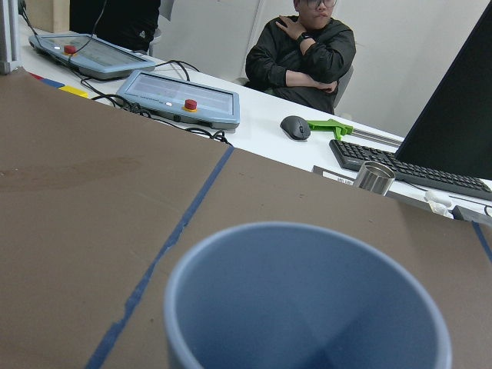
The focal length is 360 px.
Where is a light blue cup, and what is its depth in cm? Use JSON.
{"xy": [265, 295], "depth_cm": 15.5}
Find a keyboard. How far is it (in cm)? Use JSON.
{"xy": [350, 155], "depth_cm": 89.3}
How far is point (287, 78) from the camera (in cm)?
152.6
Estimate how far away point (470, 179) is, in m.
0.970
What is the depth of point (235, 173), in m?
0.507
